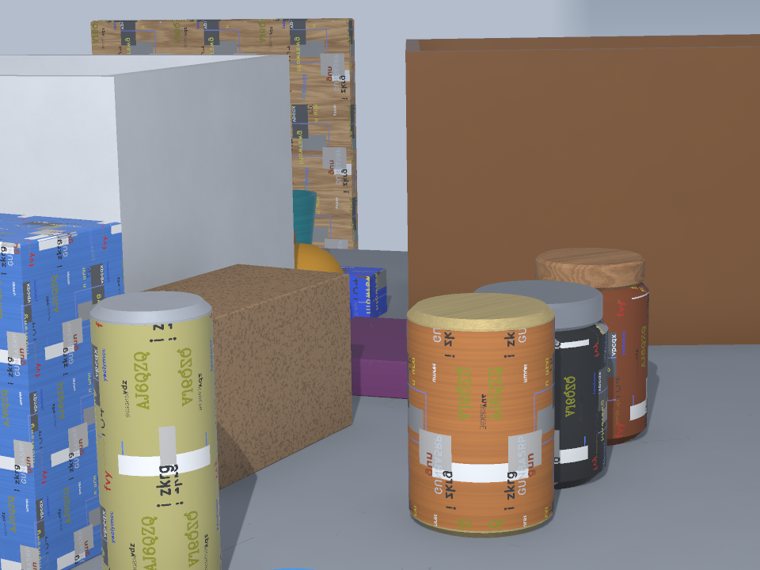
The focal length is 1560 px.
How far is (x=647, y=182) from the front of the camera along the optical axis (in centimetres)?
114.5

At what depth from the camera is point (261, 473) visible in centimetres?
87.5

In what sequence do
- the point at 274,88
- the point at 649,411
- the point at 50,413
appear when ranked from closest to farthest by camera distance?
the point at 50,413, the point at 649,411, the point at 274,88

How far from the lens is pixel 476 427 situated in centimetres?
75.4

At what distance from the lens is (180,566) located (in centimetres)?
68.1

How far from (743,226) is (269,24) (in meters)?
2.397

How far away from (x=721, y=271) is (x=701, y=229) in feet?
0.114

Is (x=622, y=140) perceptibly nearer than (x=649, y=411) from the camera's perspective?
No

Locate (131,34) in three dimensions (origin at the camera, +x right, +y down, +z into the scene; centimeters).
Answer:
(-56.4, -56.7, 353.6)

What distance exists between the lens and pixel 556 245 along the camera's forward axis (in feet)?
3.789

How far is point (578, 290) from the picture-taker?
2.798 ft

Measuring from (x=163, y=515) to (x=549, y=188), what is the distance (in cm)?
54.8

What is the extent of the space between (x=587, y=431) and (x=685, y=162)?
36.6cm

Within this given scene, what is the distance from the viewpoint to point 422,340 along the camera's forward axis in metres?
0.761

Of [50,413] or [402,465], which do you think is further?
[402,465]

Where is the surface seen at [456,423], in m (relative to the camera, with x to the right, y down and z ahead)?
(0.037, 0.067, 0.756)

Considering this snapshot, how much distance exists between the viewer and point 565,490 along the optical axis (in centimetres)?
83.9

